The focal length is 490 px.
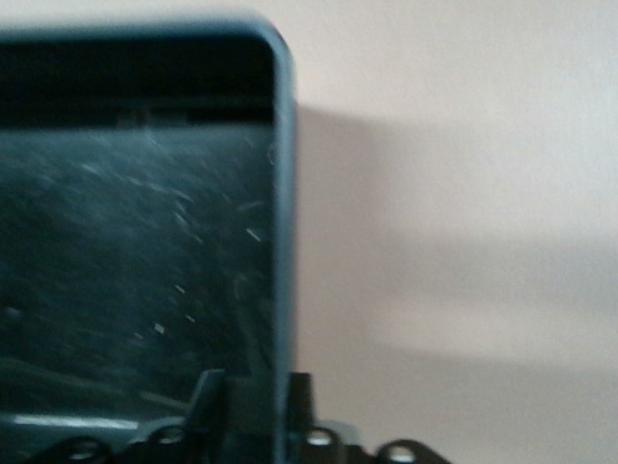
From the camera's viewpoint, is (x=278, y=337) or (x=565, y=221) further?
(x=565, y=221)

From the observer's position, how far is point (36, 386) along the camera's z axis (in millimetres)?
223

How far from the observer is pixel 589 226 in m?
0.22

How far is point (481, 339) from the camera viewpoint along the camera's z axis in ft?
0.76

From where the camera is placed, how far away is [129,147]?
0.21 m

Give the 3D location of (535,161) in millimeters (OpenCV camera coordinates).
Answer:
(100, -31, 218)

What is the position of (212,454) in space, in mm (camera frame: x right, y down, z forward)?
(-28, 64, 138)

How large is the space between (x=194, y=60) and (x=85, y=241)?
0.344 ft

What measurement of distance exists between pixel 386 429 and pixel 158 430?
150 mm

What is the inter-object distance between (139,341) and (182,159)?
0.278 ft

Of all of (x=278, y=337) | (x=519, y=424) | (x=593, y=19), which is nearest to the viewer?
(x=278, y=337)

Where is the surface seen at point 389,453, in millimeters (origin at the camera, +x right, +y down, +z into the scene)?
(18, 50, 111)

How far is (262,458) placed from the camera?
214 mm

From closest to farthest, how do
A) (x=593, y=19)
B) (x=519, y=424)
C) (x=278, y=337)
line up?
1. (x=278, y=337)
2. (x=593, y=19)
3. (x=519, y=424)

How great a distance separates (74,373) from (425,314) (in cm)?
16.7

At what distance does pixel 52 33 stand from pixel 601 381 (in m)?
0.26

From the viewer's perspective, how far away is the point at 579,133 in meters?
0.21

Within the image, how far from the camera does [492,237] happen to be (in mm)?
224

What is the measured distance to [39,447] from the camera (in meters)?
0.22

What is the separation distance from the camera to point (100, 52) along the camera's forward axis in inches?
5.96

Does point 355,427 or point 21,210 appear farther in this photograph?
point 355,427

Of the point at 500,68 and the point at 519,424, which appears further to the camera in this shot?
the point at 519,424

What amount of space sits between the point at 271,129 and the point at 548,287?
0.474 feet
